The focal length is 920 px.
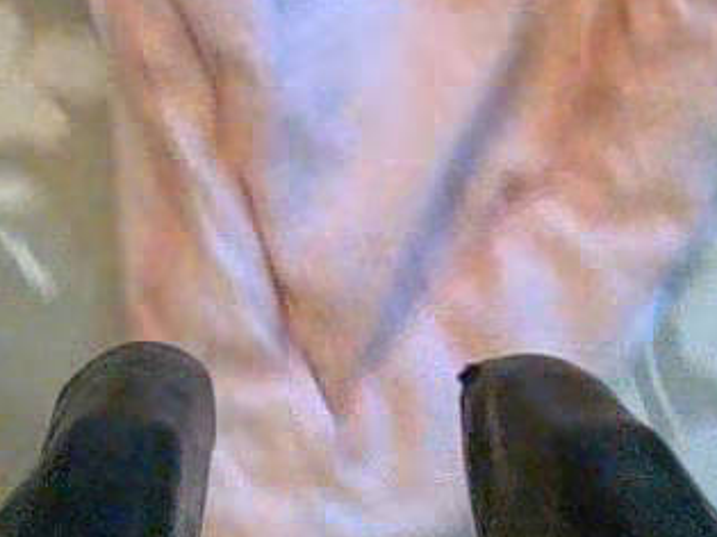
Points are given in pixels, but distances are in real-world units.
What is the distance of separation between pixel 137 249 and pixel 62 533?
17.9cm

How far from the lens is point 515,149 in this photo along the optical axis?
252 mm

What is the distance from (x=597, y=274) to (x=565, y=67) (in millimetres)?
56

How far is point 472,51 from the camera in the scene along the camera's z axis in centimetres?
24.3

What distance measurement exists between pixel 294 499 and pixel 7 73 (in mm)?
142

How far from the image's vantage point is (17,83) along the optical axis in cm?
25.4

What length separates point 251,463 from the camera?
231mm

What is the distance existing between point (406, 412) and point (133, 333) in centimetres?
7.5

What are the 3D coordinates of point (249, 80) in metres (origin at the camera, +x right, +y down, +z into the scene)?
(-0.027, -0.045, 0.221)

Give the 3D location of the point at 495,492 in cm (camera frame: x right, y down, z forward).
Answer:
(1.4, 2.3, 9.3)

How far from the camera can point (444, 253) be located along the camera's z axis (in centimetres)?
24.4

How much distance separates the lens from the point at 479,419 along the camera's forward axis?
101 millimetres

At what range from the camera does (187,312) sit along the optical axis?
22.9 cm

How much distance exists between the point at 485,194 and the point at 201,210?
77mm

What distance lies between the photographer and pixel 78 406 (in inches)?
3.09

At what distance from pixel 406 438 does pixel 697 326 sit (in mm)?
89

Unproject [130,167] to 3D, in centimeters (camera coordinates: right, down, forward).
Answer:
(-6.0, -2.6, 23.7)

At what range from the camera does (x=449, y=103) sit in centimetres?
24.0
